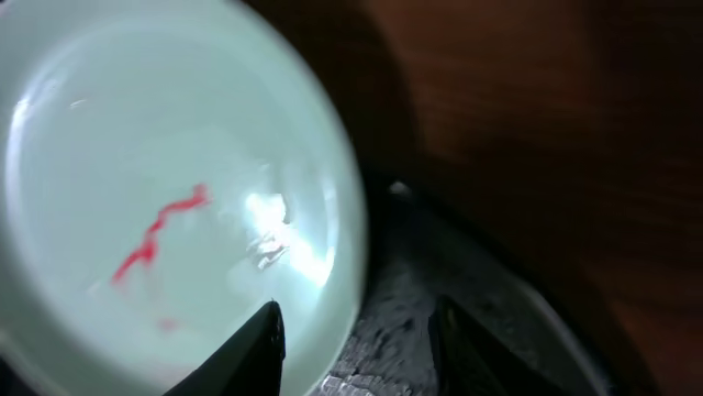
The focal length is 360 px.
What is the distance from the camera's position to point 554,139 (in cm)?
14.0

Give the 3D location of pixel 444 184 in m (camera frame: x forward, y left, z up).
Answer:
(0.149, -0.040, 0.005)

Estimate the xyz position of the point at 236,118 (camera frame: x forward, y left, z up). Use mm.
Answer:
(151, 47, 33)

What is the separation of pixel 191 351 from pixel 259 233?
6.5 cm

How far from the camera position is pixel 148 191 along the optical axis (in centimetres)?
16.1

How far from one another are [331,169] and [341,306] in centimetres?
5.7

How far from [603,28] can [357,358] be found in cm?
16.5

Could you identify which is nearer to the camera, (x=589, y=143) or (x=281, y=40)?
(x=589, y=143)

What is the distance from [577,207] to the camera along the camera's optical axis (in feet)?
0.450

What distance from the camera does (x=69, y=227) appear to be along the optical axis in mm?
172

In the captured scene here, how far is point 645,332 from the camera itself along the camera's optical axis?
0.428 ft

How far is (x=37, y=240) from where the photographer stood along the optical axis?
176mm

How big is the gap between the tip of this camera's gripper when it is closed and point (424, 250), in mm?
61

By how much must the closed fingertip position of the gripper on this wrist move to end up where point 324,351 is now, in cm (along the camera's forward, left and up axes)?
(5.5, 1.0, -3.0)

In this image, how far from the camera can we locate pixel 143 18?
5.89 inches

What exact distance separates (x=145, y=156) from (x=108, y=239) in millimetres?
46

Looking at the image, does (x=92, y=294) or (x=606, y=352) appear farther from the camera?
(x=92, y=294)

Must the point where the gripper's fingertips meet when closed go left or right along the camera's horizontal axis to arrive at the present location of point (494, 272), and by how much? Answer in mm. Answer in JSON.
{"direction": "right", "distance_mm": 57}

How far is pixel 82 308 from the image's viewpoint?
0.176 m

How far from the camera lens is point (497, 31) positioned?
0.146 metres

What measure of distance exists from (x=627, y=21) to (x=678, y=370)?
0.130 metres

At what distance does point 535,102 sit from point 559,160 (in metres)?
0.025

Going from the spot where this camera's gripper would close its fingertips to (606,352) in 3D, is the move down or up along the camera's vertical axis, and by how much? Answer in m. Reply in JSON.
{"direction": "down", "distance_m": 0.024}

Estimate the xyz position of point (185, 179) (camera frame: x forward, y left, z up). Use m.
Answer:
(0.158, 0.073, 0.007)

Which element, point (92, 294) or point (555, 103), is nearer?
point (555, 103)
